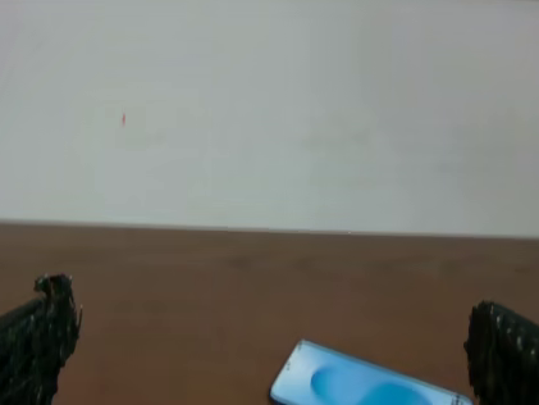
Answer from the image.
To bring the jaws onto the phone @ (324,378) vertically in the wrist view, the gripper should travel 243 mm down.
Projected onto the approach axis, the distance from the fingertips to the phone @ (324,378) comes to 173 mm.
The arm's lateral step to align the jaws with the phone @ (324,378) is 45 mm right.
